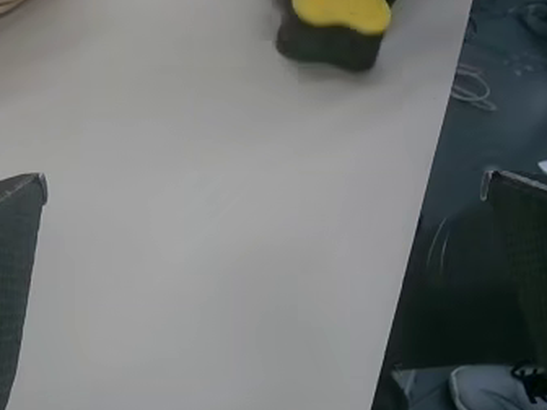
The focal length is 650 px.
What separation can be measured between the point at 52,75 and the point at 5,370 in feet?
0.466

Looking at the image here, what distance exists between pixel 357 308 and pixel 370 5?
113 mm

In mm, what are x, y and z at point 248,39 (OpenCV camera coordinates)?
(-9, -62, 238)

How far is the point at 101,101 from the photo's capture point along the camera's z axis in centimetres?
20.0

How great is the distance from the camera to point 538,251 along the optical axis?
0.307 ft

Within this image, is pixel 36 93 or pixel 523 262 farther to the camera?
pixel 36 93

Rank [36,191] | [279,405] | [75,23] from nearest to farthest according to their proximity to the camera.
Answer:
[36,191] → [279,405] → [75,23]

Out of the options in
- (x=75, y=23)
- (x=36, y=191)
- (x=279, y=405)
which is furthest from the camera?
(x=75, y=23)

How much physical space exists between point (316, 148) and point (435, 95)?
0.195 ft

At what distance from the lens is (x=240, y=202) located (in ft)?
0.625

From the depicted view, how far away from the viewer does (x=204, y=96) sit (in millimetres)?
214

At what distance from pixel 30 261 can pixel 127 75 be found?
0.427ft

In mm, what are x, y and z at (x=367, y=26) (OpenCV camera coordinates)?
(32, -62, 226)

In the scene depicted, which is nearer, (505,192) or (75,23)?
(505,192)

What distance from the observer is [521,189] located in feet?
0.322

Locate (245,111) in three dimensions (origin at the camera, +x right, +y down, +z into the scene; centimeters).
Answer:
(-1.0, -3.1, 21.5)

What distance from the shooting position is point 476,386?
1055 millimetres

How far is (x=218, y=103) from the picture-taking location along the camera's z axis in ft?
0.703

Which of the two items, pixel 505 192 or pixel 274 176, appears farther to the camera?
pixel 274 176

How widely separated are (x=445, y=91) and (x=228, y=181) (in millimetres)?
99

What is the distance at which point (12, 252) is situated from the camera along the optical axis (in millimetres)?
84

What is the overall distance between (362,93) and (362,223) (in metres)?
0.059

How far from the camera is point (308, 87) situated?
23.0cm
